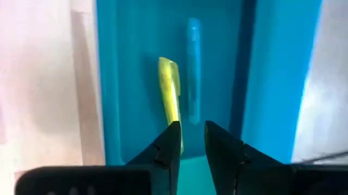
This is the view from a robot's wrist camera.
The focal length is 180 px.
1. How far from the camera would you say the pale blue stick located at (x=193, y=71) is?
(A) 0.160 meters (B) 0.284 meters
A
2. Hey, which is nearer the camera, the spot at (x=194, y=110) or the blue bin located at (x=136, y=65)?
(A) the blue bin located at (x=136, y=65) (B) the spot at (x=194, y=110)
A
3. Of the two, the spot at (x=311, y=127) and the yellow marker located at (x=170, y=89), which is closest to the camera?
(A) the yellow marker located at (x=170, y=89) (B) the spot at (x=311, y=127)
A
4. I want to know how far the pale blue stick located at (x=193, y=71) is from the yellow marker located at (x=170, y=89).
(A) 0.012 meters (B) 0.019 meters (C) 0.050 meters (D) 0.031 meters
D
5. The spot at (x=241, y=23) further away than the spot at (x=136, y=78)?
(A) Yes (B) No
A
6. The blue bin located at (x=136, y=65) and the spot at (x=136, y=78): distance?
0.011 meters.
